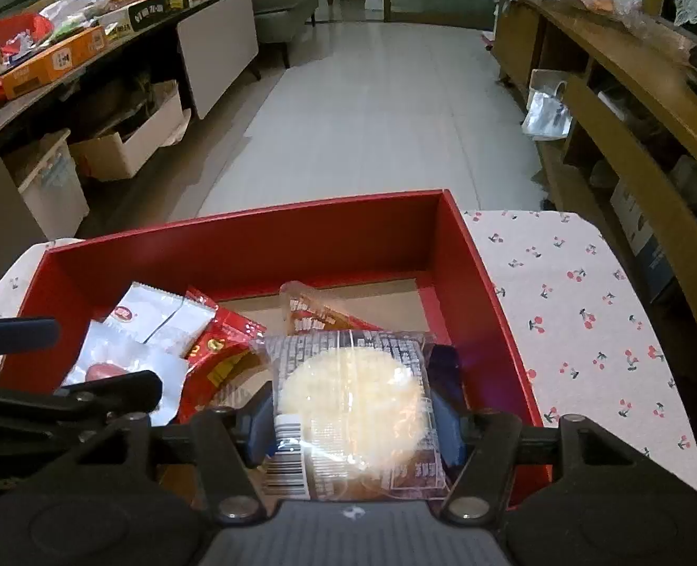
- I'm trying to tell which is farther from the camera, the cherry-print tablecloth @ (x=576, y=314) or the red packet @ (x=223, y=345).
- I'd go with the cherry-print tablecloth.
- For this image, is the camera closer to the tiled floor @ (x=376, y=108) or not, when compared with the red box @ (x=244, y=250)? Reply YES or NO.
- NO.
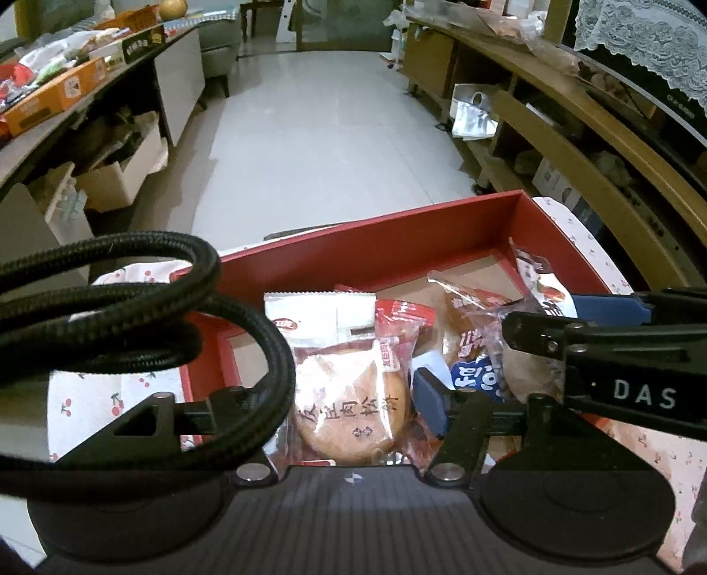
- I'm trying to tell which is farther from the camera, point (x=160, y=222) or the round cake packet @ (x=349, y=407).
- I'd go with point (x=160, y=222).
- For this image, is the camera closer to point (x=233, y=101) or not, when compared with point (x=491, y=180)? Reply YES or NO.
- NO.
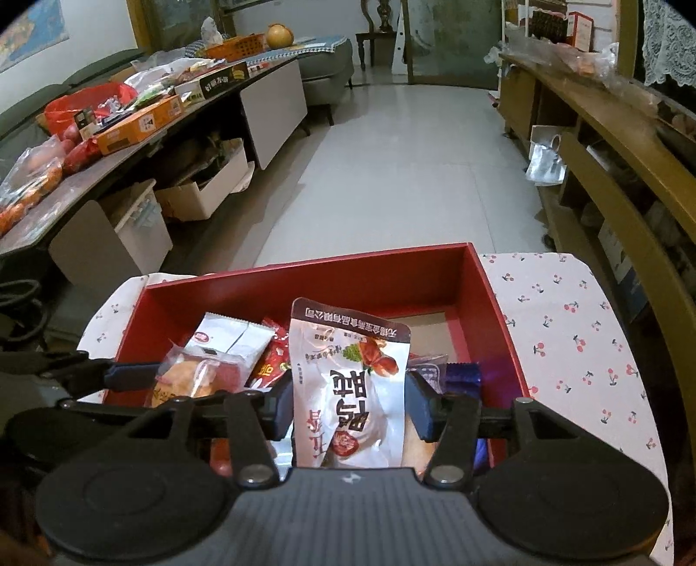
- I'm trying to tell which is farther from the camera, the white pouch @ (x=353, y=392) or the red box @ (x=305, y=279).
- I'd go with the red box.
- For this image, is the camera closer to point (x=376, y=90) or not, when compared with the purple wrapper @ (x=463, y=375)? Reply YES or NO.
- NO.
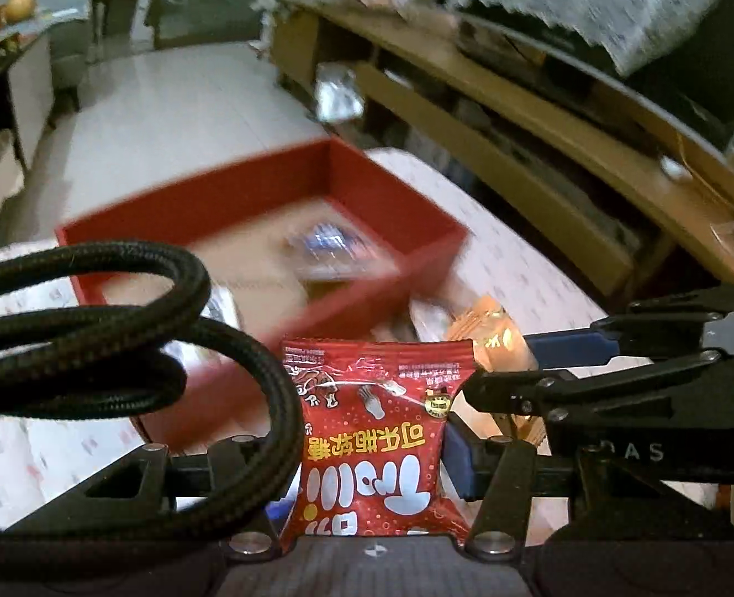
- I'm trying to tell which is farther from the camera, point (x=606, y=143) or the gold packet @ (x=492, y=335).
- I'd go with point (x=606, y=143).
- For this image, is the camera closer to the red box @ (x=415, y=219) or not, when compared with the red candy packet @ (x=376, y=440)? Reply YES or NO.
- NO.
